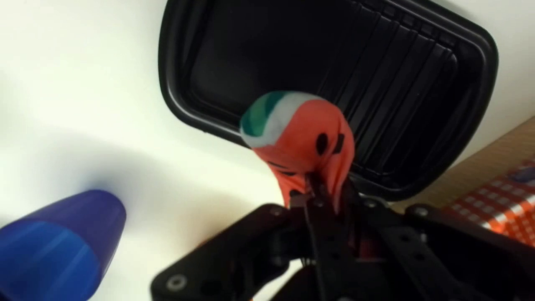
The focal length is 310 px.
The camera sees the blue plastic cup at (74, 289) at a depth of 23.8 cm.
